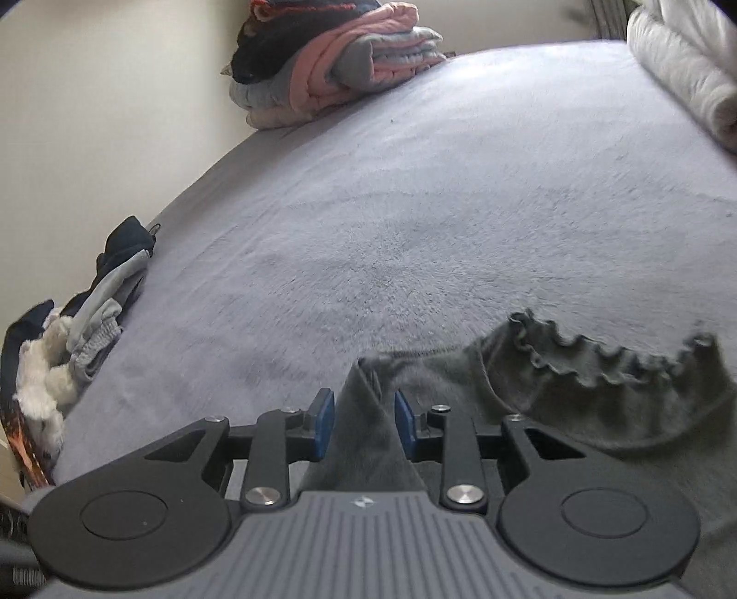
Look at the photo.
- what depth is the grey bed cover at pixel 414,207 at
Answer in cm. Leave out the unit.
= 34.7
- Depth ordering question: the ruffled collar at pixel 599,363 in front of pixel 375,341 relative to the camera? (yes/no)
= Yes
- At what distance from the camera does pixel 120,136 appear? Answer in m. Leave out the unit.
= 1.252
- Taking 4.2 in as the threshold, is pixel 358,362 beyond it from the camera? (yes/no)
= Yes
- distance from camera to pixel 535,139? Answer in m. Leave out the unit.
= 0.349
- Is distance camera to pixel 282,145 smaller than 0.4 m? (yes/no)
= No
